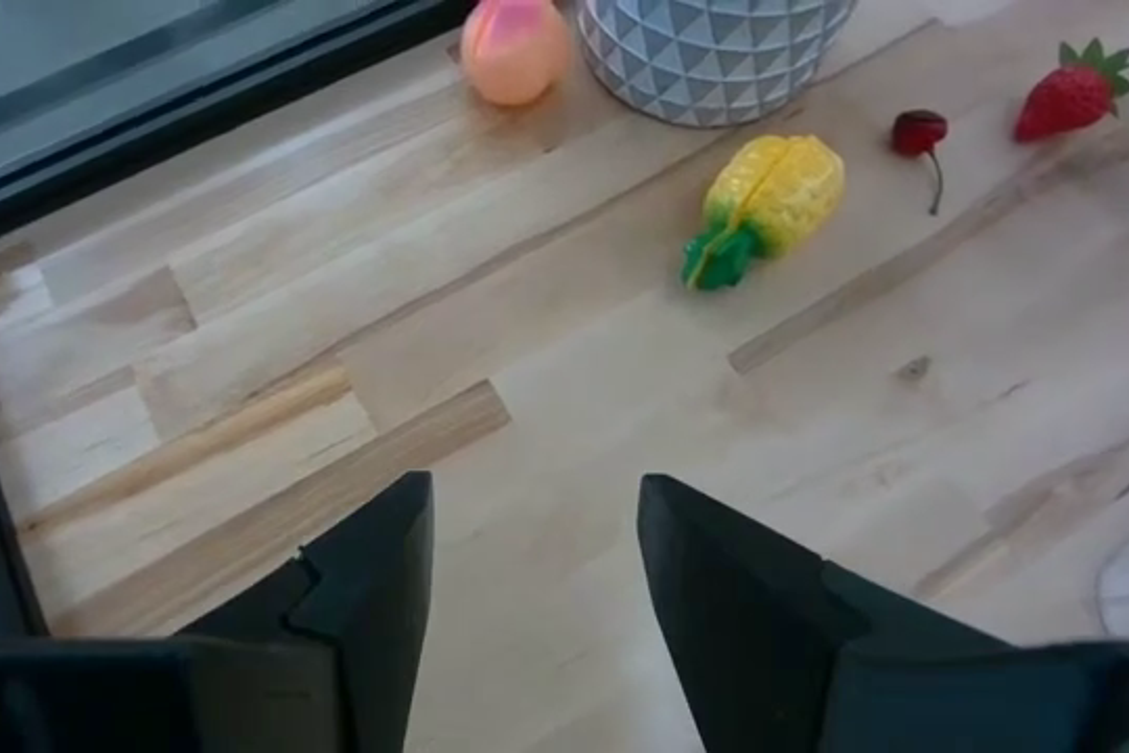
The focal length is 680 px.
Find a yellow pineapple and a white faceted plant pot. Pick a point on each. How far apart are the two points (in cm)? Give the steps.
Yellow pineapple: at (774, 195), depth ≈ 28.0 cm
White faceted plant pot: at (705, 61), depth ≈ 29.8 cm
Gap in the image plane ≈ 6.8 cm
Depth gap = 29.8 - 28.0 = 1.8 cm
Distance = sqrt(gap in the image plane^2 + depth gap^2) = sqrt(6.8^2 + 1.8^2) = 7.0 cm
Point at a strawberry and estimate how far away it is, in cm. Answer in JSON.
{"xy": [1071, 97], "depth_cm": 31.2}
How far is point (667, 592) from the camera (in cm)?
9.2
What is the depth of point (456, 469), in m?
0.28
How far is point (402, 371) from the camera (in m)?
0.30
